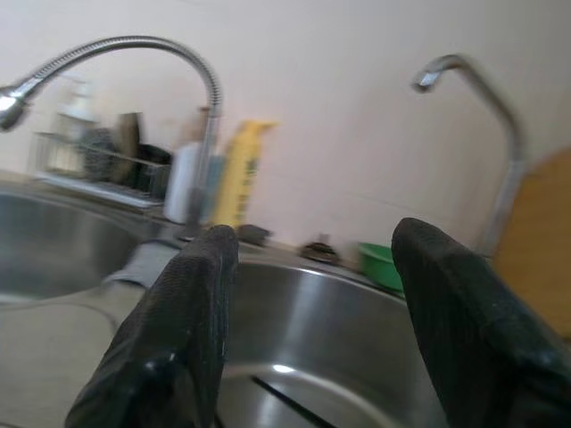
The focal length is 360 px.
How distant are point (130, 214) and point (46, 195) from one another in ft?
0.408

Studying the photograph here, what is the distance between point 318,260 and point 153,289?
492 mm

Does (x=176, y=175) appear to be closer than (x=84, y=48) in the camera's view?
No

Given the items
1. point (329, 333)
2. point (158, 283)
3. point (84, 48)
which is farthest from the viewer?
point (329, 333)

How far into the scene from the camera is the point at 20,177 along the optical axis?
596 millimetres

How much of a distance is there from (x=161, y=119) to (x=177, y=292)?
0.588 metres

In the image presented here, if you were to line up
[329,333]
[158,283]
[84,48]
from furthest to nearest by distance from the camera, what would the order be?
[329,333] > [84,48] > [158,283]

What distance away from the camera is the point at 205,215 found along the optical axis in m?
0.539

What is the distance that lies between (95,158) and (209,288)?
0.570m

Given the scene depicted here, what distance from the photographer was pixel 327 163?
593 mm

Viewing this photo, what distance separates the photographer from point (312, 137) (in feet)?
1.931

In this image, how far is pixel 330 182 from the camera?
59.6cm

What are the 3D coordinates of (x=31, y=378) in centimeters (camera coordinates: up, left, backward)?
(-8.6, 13.0, -18.6)

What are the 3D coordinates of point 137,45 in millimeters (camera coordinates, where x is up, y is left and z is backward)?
(203, 181, -442)

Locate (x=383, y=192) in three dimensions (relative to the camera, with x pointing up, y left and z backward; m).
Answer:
(0.030, -0.162, -0.594)

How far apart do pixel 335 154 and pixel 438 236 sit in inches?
20.24

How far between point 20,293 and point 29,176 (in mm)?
220

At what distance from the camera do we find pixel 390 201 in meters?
0.595

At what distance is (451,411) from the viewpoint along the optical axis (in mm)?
68

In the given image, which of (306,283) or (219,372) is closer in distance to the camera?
(219,372)

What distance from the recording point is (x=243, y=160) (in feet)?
1.840

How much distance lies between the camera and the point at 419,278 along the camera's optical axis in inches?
3.29

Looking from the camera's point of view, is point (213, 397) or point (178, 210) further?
point (178, 210)
